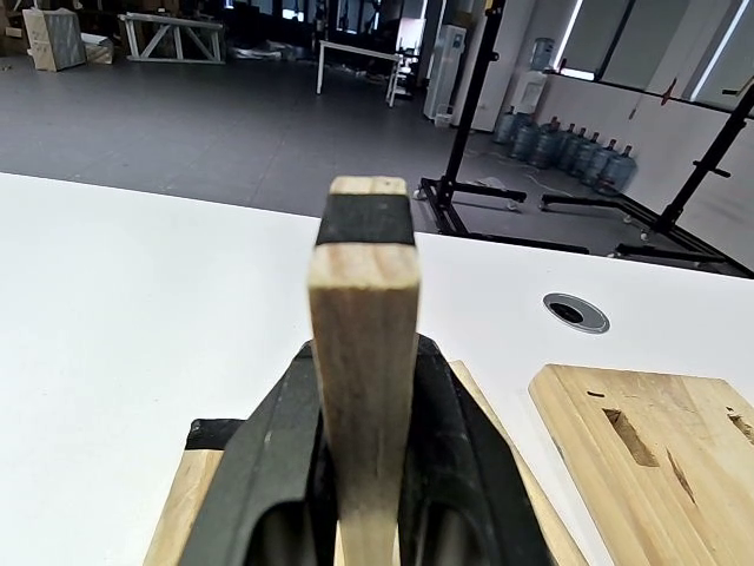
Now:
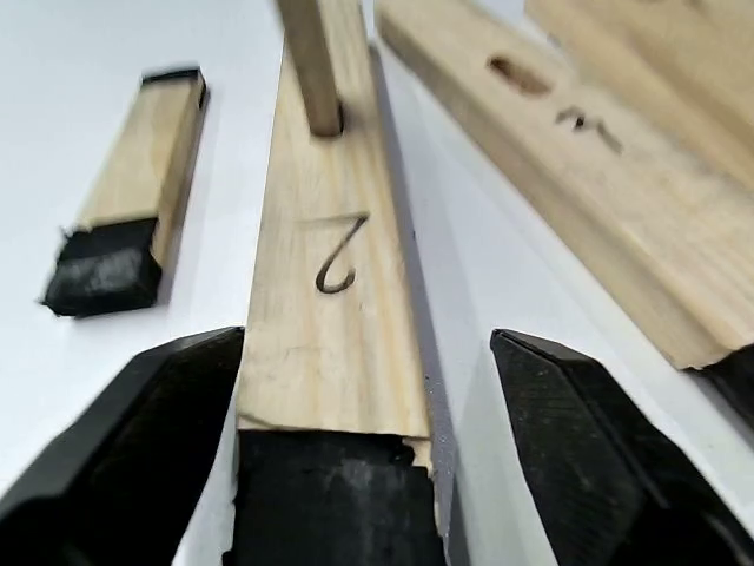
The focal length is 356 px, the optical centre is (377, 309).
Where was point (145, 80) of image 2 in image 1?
[192, 431]
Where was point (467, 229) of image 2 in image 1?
out of view
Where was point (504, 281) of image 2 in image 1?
out of view
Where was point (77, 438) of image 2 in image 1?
on the gripper
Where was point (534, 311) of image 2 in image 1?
out of view
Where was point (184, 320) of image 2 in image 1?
out of view
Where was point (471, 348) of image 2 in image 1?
out of view
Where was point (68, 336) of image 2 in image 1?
out of view
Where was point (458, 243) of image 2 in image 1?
out of view
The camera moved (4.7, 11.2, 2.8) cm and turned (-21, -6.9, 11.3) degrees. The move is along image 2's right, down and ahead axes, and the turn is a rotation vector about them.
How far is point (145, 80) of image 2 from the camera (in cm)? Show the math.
Same point in image 1: (192, 431)
Lens distortion: small
With the camera's turn undone = (192, 431) rotated by (21, 6.9, -11.3) degrees = (265, 320)
Parallax in y = 320 − 80 = 240 px
Pixels from centre = 320 − 309 = 11 px
Depth = (focal length × move down − pixels from centre × move ahead) / parallax = (356 × 11.2 − 11 × 2.8) / 240 = (3987.2 − 30.8) / 240 = 3956.4 / 240 = 16.5 cm
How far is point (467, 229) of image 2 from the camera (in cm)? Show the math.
Same point in image 1: out of view, so can't triangulate
Depth ≈ 12.8 cm
